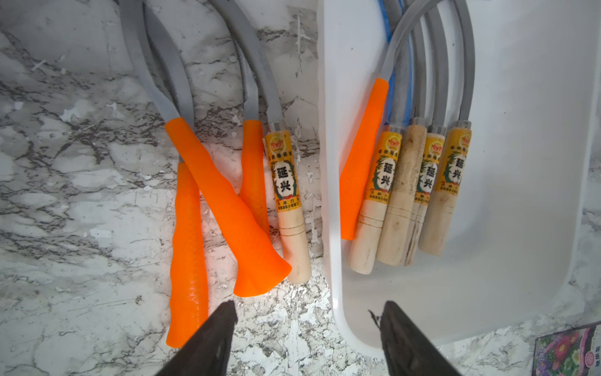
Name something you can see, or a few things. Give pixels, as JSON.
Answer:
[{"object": "white storage box", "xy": [520, 163]}]

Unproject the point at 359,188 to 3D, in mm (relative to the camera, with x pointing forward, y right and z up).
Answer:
(196, 53, 3)

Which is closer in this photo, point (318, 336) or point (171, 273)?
point (171, 273)

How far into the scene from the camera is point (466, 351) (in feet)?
0.94

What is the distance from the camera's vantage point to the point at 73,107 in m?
0.16

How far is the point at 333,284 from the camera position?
0.14 meters

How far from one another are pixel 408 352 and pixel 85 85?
24.8 cm

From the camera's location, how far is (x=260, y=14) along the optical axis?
0.592 ft

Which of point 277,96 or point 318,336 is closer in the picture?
point 277,96

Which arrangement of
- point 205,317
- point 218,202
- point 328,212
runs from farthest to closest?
point 205,317, point 218,202, point 328,212

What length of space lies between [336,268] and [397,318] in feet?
0.22

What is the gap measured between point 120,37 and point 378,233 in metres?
0.26

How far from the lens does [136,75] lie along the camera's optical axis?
164 mm

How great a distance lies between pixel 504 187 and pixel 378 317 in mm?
260

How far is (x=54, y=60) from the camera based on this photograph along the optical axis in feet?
0.50

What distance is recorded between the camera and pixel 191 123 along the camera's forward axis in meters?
0.17

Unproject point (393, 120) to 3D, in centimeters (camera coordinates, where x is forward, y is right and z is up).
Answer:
(20.3, 8.7, 6.5)

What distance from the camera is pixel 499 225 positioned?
0.795 ft
